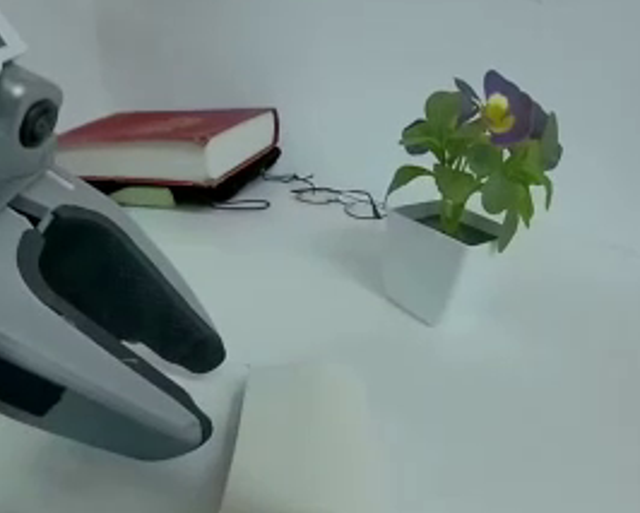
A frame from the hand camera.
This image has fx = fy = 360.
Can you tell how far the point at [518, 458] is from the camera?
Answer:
Somewhere near 0.153 metres.
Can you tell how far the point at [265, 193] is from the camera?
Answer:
Somewhere near 0.491 metres.
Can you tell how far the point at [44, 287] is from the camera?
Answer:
Somewhere near 0.094 metres.
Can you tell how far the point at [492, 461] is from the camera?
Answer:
Somewhere near 0.151 metres.
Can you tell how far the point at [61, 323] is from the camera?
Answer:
Somewhere near 0.090 metres.
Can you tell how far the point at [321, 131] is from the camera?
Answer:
Somewhere near 0.513 metres.
